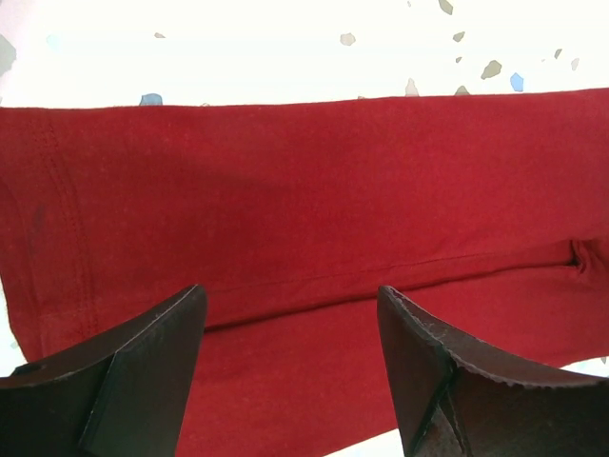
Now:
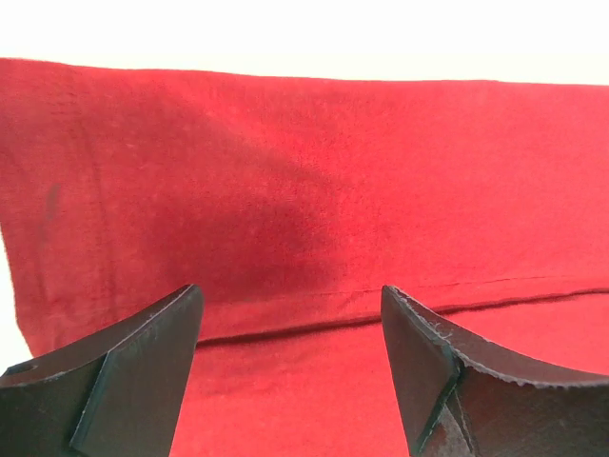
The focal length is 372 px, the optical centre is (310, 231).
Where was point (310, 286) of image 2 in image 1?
[265, 277]
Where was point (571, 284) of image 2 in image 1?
[492, 261]
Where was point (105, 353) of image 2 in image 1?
on the gripper
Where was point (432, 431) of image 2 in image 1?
on the gripper
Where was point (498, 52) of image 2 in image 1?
[399, 76]
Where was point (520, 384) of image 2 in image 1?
on the gripper
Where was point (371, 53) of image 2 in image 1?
[296, 83]
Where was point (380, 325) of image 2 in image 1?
[330, 308]
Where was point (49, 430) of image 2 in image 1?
on the gripper
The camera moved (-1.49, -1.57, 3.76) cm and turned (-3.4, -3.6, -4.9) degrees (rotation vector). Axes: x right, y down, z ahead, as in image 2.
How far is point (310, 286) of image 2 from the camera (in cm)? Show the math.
Match in image 1: (265, 277)
Lens distortion: small
Corrected for the turn = (265, 277) rotated by (3.4, 3.6, 4.9) degrees = (286, 252)
Parallax in y = 252 - 286 = -34 px
Pixels from centre = 252 - 231 = 21 px
Depth = (focal length * move down - pixels from centre * move ahead) / parallax = (372 * (-1.57) - 21 * 3.76) / (-34) = (-584.04 - 78.96) / (-34) = -663 / (-34) = 19.5 cm
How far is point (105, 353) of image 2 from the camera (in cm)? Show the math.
Match in image 1: it moves with the camera, so can't triangulate
Depth: about 8.1 cm
